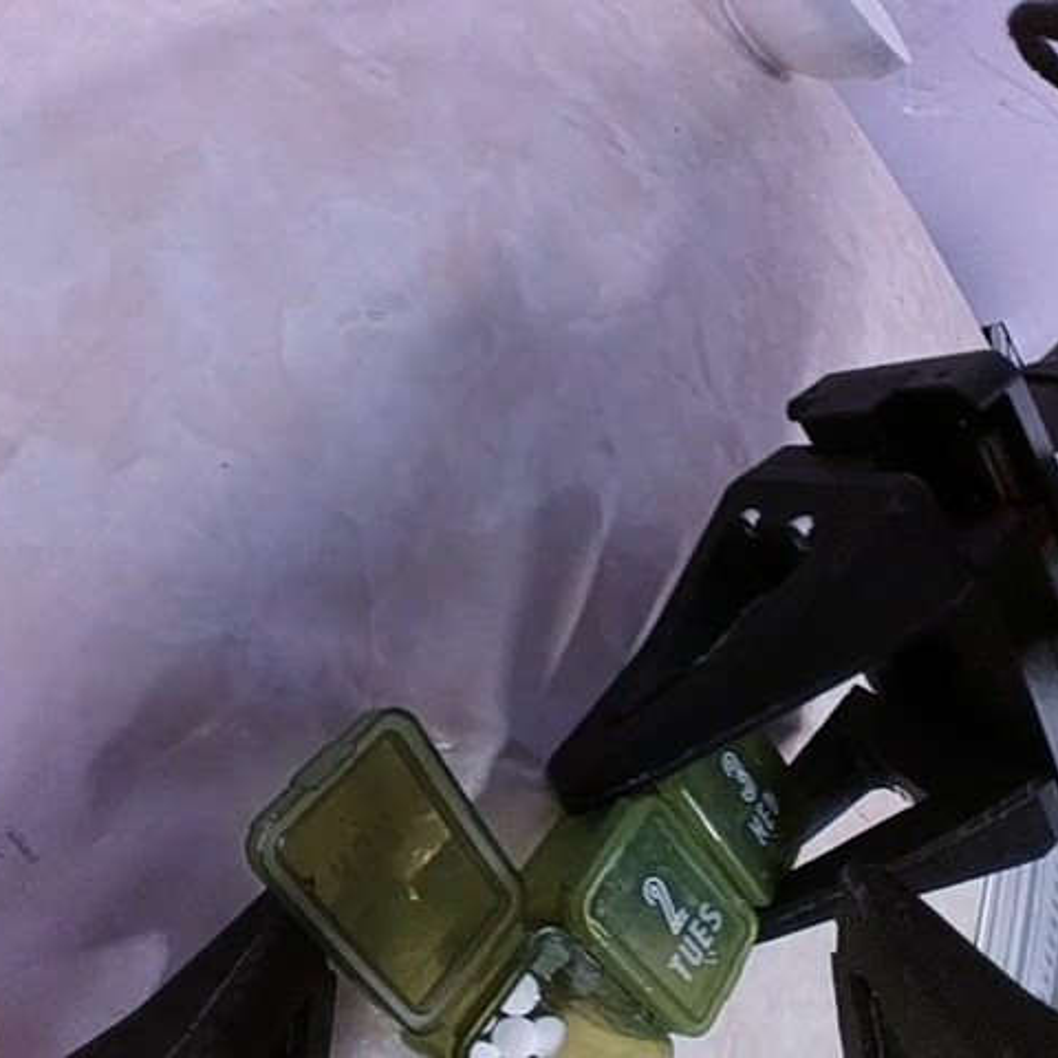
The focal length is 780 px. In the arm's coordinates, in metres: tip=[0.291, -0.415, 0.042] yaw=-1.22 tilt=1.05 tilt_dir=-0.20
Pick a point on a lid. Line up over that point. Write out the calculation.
Lid: at (375, 847)
Going straight down, the gripper lands at: (517, 908)
Offset right in the picture ≈ -0.025 m
Offset up in the picture ≈ 0.009 m
Picture right, in the arm's axes = (cos(yaw), sin(yaw)) = (cos(-1.22), sin(-1.22)) = (0.344, -0.939)
Picture up, in the arm's axes = (-sin(yaw), cos(yaw)) = (0.939, 0.344)
Move = offset right · picture right + offset up · picture up = -0.025 · (0.344, -0.939) + 0.009 · (0.939, 0.344) = (0.000, 0.027) m
New position = tip + move = (0.291, -0.415) + (0.000, 0.027) = (0.291, -0.388) m
Distance to move = √(0.000² + 0.027²) = 0.027 m
Lined up already (within 0.02 m)? 0.027 ≥ 0.02, so no
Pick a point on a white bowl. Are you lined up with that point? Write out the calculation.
White bowl: at (816, 38)
Going straight down, the gripper lands at: (517, 908)
Offset right in the picture ≈ 0.156 m
Offset up in the picture ≈ 0.345 m
Picture right, in the arm's axes = (cos(yaw), sin(yaw)) = (cos(-1.22), sin(-1.22)) = (0.344, -0.939)
Picture up, in the arm's axes = (-sin(yaw), cos(yaw)) = (0.939, 0.344)
Move = offset right · picture right + offset up · picture up = 0.156 · (0.344, -0.939) + 0.345 · (0.939, 0.344) = (0.378, -0.028) m
New position = tip + move = (0.291, -0.415) + (0.378, -0.028) = (0.669, -0.443) m
Distance to move = √(0.378² + (-0.028)²) = 0.379 m
Lined up (within 0.02 m)? 0.379 ≥ 0.02, so no
